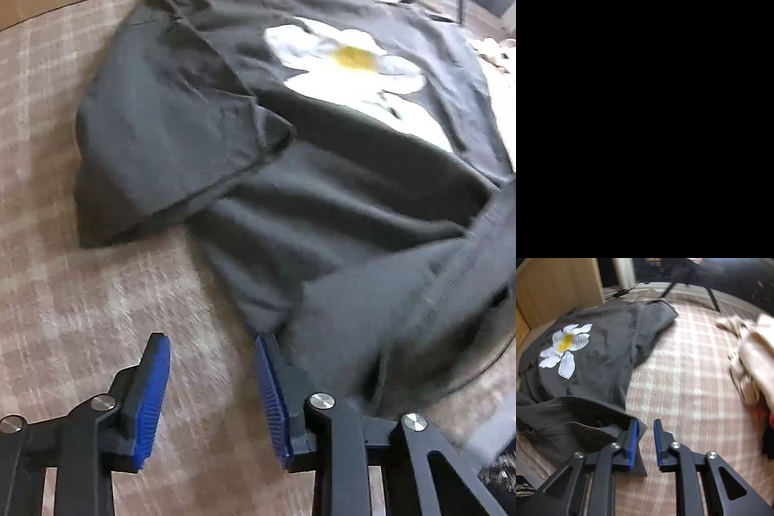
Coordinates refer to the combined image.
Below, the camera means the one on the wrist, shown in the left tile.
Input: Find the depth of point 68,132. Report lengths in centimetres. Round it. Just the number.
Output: 18
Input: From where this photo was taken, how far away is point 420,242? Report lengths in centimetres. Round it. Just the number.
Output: 23
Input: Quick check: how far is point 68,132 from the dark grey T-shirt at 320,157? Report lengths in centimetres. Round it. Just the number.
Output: 19
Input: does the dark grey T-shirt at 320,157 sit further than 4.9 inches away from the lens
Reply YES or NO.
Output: YES.
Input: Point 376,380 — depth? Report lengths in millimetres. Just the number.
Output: 180
